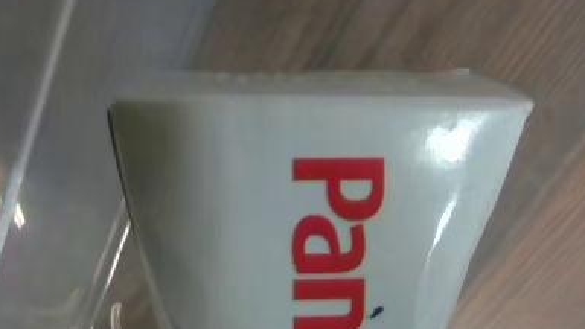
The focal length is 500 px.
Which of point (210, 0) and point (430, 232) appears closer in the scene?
point (430, 232)

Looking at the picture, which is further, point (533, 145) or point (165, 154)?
point (533, 145)

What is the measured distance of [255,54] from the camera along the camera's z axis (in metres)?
0.151

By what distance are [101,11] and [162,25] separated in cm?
2.0

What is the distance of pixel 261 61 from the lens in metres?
0.151

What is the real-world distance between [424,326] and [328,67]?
0.324 feet

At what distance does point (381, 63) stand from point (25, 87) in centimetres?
11.7

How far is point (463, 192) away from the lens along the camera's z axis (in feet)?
0.197

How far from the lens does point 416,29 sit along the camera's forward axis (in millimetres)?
141

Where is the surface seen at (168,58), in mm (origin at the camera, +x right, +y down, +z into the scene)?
(-38, -33, 156)

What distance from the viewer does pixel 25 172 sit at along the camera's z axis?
0.179 m

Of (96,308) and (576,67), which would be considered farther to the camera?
(96,308)

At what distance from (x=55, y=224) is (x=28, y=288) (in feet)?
0.110

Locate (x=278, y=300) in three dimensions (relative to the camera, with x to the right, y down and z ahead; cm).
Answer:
(-0.2, 1.7, 6.1)

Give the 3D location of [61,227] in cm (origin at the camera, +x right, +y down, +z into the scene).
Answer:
(-8.4, 2.3, 18.3)

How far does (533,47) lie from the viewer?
0.137 meters

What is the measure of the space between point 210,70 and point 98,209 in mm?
67

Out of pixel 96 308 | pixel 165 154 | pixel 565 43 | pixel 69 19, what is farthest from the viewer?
pixel 96 308

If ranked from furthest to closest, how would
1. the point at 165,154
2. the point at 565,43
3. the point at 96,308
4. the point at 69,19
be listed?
the point at 96,308 → the point at 69,19 → the point at 565,43 → the point at 165,154

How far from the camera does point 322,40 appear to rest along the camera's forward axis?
146mm

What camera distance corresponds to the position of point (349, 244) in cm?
6.0

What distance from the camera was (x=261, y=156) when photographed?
57 millimetres

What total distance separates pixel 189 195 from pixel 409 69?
102 millimetres
